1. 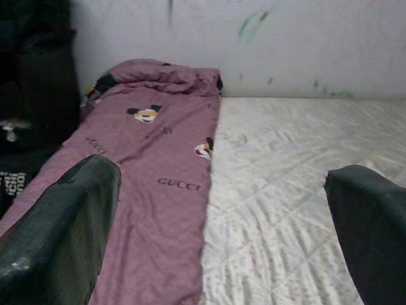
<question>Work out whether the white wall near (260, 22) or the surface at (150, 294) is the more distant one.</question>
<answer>white wall near (260, 22)</answer>
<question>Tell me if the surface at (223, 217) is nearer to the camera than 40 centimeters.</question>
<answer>No.</answer>
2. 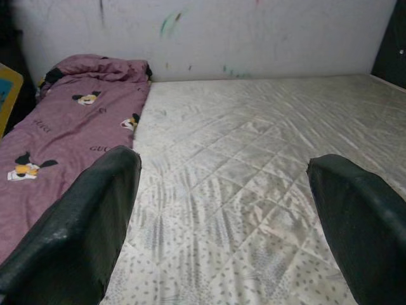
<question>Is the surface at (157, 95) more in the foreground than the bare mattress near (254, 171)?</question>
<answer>No.</answer>
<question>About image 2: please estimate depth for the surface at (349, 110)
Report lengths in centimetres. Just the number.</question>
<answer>108.9</answer>
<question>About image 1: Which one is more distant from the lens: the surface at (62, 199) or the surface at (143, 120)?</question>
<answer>surface at (143, 120)</answer>
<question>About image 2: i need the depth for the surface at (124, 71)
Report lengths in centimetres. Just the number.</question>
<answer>123.6</answer>
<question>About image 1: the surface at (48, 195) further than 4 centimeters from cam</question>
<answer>Yes.</answer>
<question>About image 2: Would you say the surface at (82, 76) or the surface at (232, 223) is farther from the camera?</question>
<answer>surface at (82, 76)</answer>
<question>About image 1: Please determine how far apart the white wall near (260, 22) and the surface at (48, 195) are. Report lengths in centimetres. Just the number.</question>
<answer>128.1</answer>
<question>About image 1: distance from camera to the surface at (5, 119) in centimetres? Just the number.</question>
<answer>102.7</answer>
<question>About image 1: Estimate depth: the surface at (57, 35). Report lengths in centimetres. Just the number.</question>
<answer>95.9</answer>
